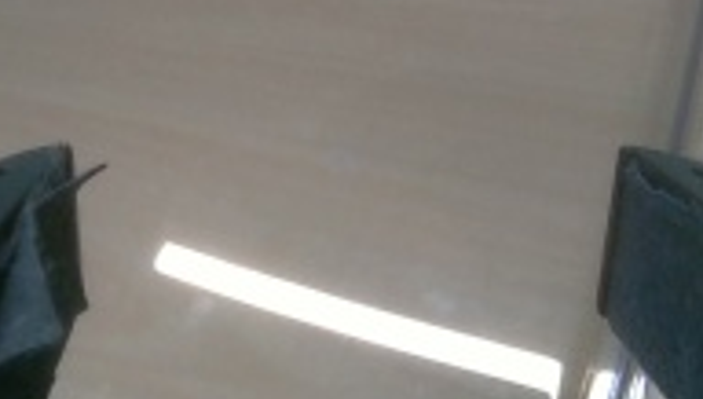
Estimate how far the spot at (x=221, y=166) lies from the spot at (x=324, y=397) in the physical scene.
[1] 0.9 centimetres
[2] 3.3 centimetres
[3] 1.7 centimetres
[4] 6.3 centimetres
[4]

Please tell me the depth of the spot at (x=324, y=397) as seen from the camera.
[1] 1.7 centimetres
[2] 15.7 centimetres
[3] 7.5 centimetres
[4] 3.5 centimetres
[2]

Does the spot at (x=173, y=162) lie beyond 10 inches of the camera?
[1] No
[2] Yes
[1]

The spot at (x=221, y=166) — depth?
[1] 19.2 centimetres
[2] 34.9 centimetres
[1]

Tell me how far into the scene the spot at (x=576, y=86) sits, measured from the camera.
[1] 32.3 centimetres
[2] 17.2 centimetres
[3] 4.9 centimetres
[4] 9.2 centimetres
[2]

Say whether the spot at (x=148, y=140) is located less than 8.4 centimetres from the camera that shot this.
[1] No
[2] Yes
[1]

